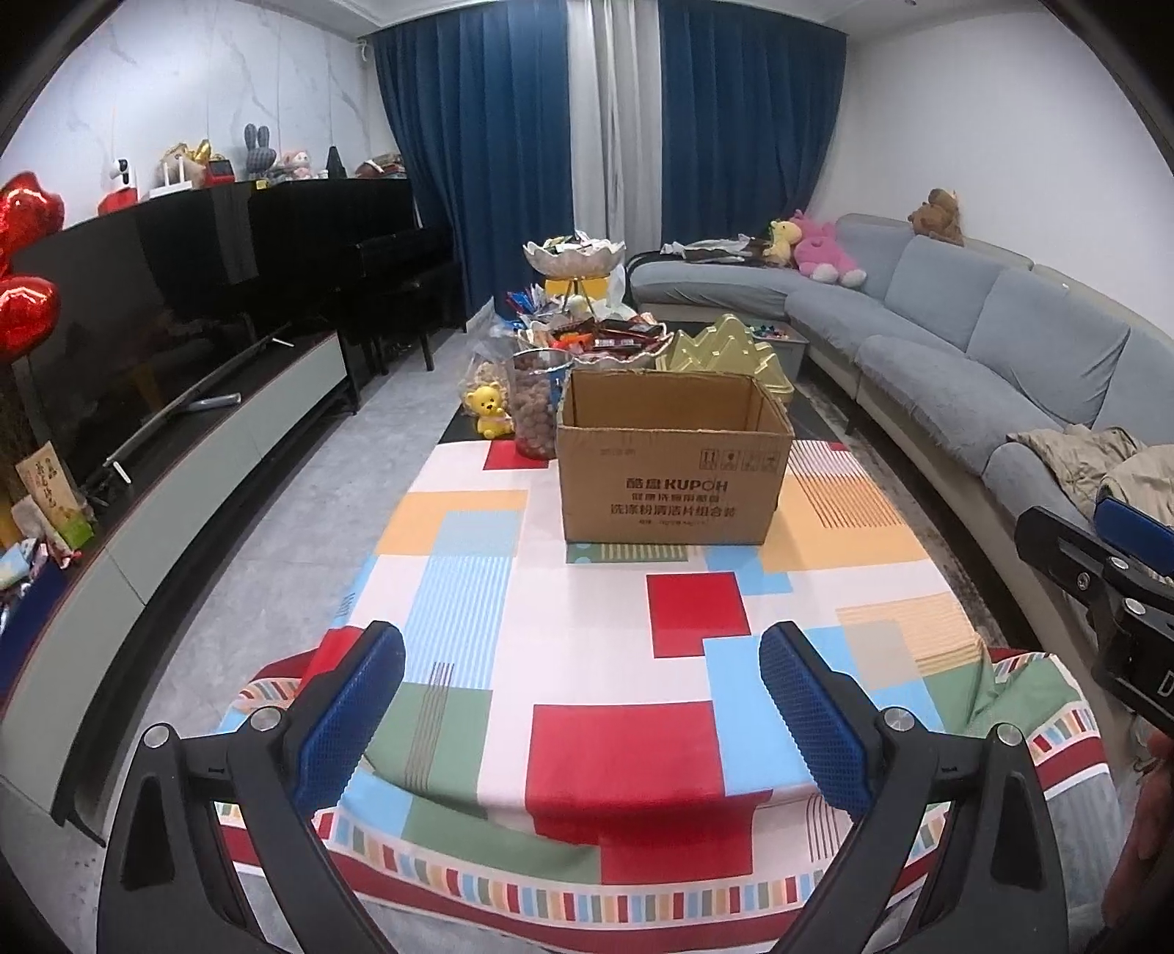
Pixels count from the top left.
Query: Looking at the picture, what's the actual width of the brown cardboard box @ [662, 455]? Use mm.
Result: The brown cardboard box @ [662, 455]: about 228 mm.
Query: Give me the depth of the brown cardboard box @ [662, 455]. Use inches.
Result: 16.8 in, roughly.
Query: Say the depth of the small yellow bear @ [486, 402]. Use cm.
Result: I'd say 68.9 cm.
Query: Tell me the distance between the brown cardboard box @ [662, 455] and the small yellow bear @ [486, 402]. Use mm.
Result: Around 363 mm.
